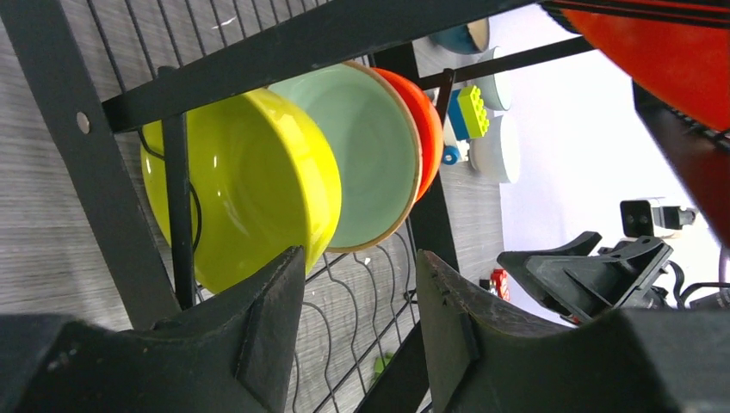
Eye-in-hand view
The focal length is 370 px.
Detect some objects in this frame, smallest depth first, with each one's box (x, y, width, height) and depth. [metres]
- red object: [563, 0, 167, 131], 0.111 m
- black dish rack: [0, 0, 592, 411], 0.186 m
- yellow bowl: [141, 89, 201, 204], 0.194 m
- pale green bowl: [269, 63, 153, 189], 0.245 m
- orange bowl: [374, 68, 69, 132], 0.251 m
- green object: [373, 353, 20, 30], 0.366 m
- green object: [457, 85, 32, 54], 0.497 m
- blue bowl: [430, 19, 59, 36], 0.508 m
- white cup: [468, 114, 53, 69], 0.606 m
- white cup: [474, 46, 38, 65], 0.622 m

